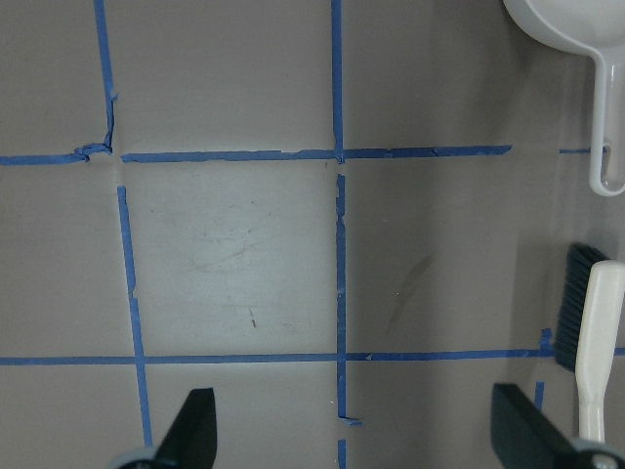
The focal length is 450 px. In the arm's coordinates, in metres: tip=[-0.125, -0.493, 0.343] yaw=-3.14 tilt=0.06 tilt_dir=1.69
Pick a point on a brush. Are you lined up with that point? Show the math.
Brush: pixel (595, 343)
Going straight down, the gripper lands at: (326, 235)
Gap right in the image ≈ 0.281 m
Gap up in the image ≈ -0.113 m
Image right, in the arm's axes = (cos(yaw), sin(yaw)) = (cos(-3.14), sin(-3.14)) = (-1.000, -0.002)
Image up, in the arm's axes = (-sin(yaw), cos(yaw)) = (0.002, -1.000)
Move = gap right · image right + gap up · image up = 0.281 · (-1.000, -0.002) + (-0.113) · (0.002, -1.000) = (-0.281, 0.112) m
New position = tip + move = (-0.125, -0.493) + (-0.281, 0.112) = (-0.406, -0.381) m
Distance to move = √((-0.281)² + 0.112²) = 0.302 m
Lined up (within 0.02 m)? 0.302 ≥ 0.02, so no
